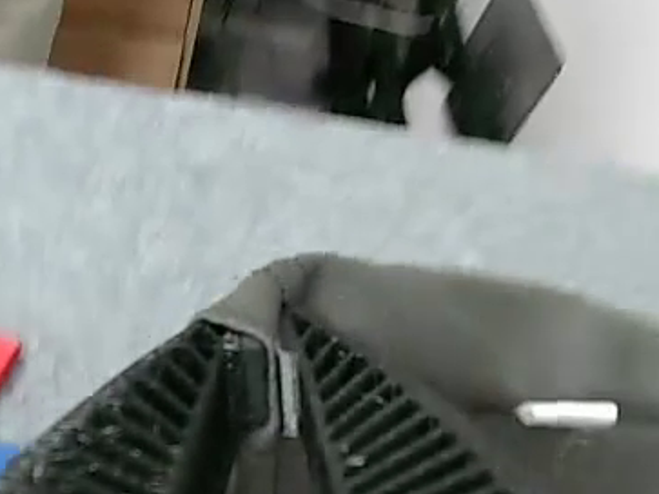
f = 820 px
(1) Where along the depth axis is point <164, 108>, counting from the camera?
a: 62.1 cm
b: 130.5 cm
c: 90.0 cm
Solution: a
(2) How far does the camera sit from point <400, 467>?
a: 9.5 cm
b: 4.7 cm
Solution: a
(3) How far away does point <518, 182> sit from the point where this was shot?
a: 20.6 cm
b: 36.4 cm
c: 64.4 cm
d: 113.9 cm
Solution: c
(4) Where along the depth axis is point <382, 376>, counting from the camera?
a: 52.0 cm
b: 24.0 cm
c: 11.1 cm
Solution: c
